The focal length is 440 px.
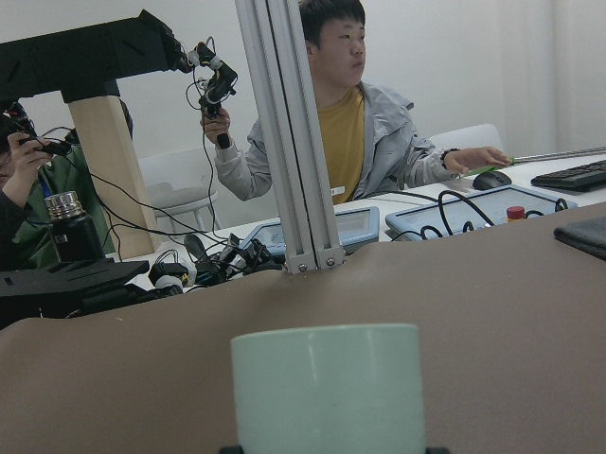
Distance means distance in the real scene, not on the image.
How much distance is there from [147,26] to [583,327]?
3.412 ft

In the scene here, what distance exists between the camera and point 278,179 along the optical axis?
0.486 m

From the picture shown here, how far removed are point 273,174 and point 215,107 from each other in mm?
785

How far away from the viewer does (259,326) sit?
416mm

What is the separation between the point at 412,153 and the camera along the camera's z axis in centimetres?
133.1

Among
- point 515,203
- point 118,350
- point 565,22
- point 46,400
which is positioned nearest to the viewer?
point 46,400

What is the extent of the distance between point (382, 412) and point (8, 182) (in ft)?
4.259

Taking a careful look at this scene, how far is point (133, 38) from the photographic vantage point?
101.1 cm

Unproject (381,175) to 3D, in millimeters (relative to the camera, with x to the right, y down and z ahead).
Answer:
(232, -162, 1317)

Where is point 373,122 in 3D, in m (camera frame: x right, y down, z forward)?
(0.205, -0.314, 1.291)

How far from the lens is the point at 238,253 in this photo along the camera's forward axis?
804mm

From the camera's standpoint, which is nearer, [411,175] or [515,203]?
[515,203]

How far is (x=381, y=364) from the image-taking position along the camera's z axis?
12.3cm

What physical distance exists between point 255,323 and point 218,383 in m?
0.089

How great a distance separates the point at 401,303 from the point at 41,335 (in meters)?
0.392

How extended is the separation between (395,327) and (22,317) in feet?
1.910

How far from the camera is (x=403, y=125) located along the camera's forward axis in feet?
4.304

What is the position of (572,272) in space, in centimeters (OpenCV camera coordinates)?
(24.6, 4.0, 40.2)

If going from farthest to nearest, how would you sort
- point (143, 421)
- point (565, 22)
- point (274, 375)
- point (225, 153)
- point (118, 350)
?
1. point (565, 22)
2. point (225, 153)
3. point (118, 350)
4. point (143, 421)
5. point (274, 375)

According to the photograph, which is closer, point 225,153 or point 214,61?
point 214,61

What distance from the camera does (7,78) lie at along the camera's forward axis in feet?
3.262

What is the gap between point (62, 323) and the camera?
1.664 feet
